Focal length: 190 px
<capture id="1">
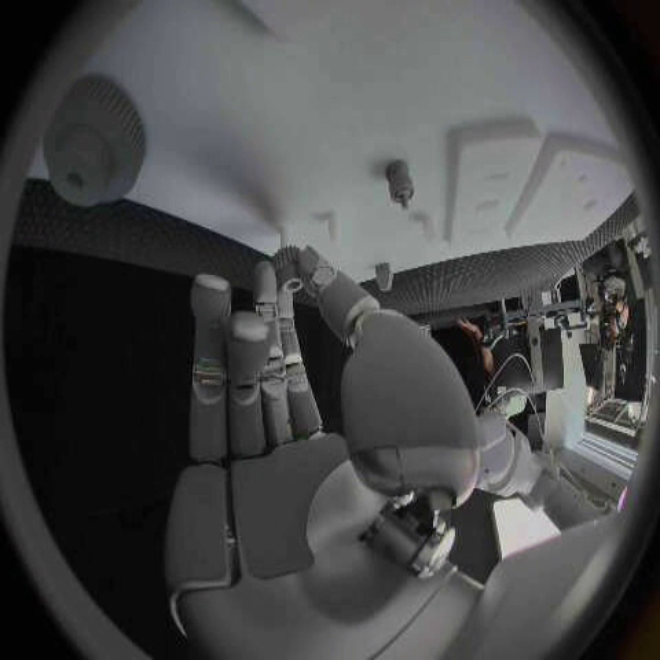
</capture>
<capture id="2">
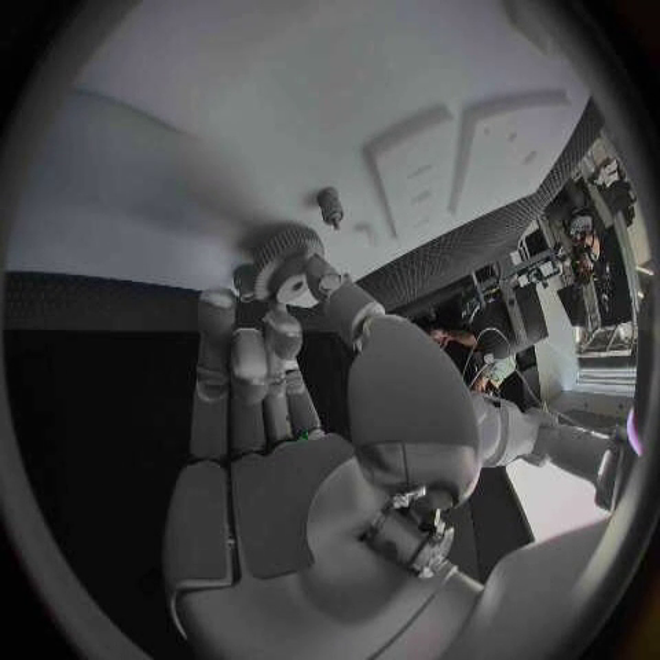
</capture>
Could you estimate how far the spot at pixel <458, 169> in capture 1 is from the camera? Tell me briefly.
About 71 mm from the camera.
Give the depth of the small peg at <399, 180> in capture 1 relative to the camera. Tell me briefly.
That's 82 mm.
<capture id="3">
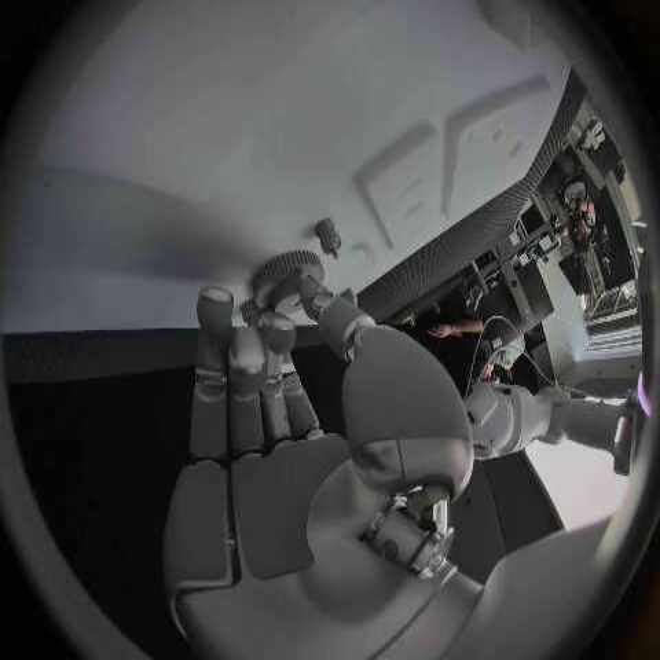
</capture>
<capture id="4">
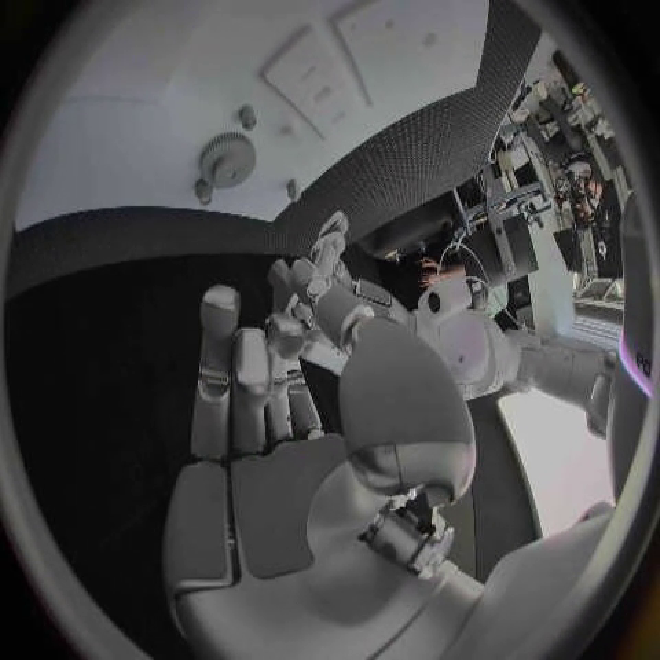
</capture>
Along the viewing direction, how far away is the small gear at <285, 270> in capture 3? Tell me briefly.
About 123 mm from the camera.
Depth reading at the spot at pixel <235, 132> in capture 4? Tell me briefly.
About 131 mm.
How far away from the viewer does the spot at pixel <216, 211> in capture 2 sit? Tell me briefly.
Roughly 87 mm from the viewpoint.
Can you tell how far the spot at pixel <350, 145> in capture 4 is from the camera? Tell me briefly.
213 mm.
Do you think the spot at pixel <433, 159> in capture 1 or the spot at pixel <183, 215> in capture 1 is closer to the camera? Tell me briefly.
The spot at pixel <433, 159> in capture 1 is in front.
